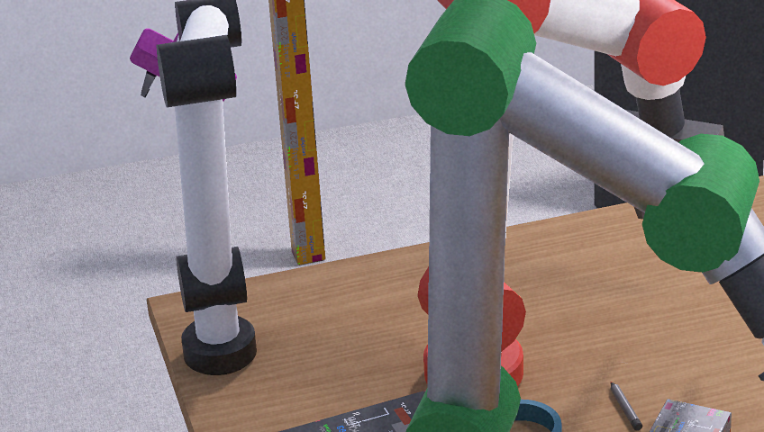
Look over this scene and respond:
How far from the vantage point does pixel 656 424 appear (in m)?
2.170

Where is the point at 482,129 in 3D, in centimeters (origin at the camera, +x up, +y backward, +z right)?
(7.7, -174.0, 8.9)

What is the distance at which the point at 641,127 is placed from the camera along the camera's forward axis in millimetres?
1810

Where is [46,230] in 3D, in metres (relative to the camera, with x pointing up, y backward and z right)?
(-0.034, -4.444, -0.758)

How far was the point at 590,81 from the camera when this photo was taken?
16.108ft

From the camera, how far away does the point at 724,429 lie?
85.23 inches

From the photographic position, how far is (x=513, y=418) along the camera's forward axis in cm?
199.7

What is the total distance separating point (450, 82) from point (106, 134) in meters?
3.006

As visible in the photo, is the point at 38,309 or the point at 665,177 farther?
the point at 38,309

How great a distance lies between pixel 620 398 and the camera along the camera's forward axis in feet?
7.368

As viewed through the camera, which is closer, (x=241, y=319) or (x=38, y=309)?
(x=241, y=319)

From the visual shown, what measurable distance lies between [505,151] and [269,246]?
2.564m

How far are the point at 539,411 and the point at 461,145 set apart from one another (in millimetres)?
540

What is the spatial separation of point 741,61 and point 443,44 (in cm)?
267.5

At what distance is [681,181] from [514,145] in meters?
2.855

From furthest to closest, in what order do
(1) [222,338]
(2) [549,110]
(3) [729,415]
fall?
(1) [222,338] → (3) [729,415] → (2) [549,110]

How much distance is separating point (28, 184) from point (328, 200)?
724mm

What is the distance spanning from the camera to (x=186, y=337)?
92.79 inches

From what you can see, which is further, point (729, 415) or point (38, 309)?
point (38, 309)

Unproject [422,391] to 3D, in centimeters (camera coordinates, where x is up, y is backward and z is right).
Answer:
(-20.2, -225.7, 4.7)

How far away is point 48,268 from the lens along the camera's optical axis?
169.45 inches

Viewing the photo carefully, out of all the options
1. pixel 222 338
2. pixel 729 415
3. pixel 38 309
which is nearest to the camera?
pixel 729 415

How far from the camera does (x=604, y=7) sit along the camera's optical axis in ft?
6.888
